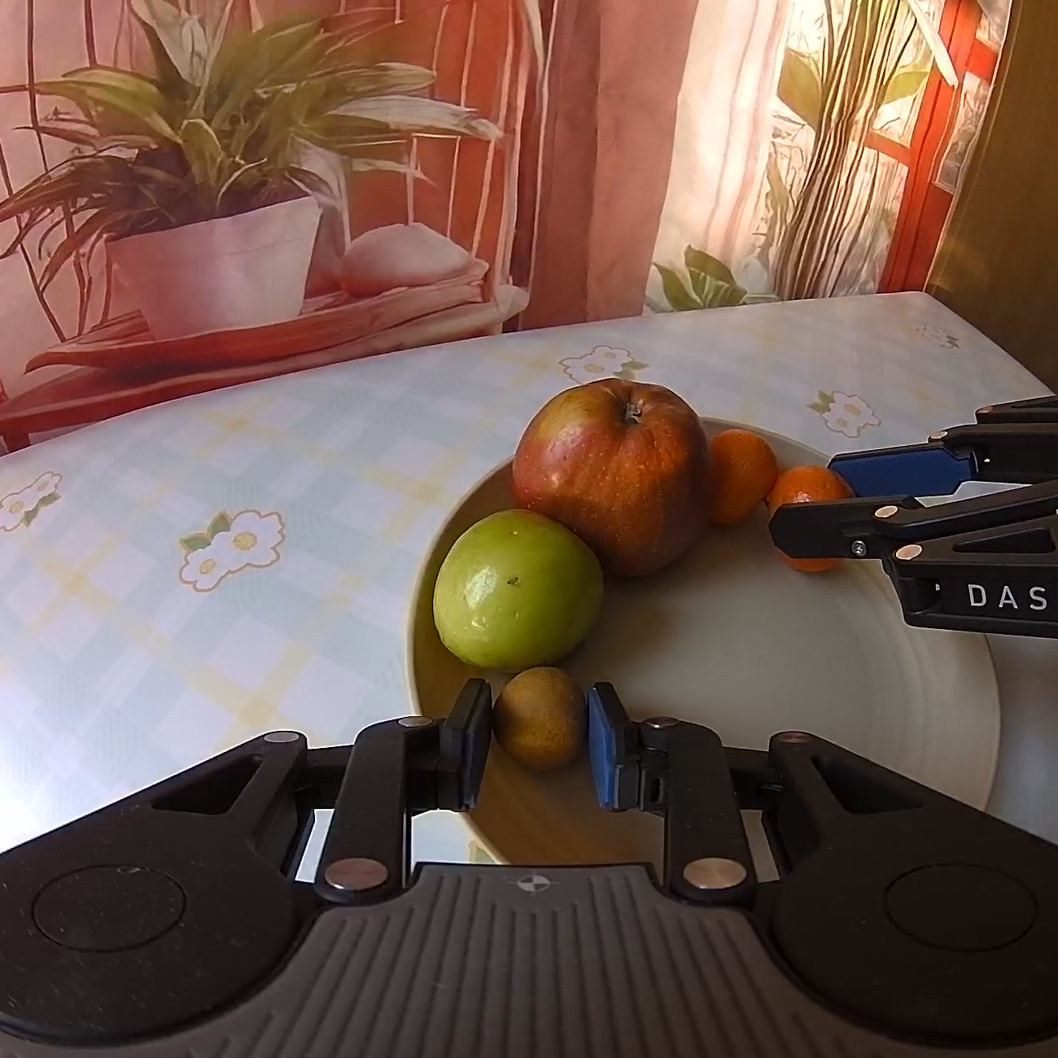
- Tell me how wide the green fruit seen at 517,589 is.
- 4.6 cm
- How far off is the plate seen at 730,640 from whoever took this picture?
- 19.7 cm
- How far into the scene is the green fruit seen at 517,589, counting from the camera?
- 15.9 cm
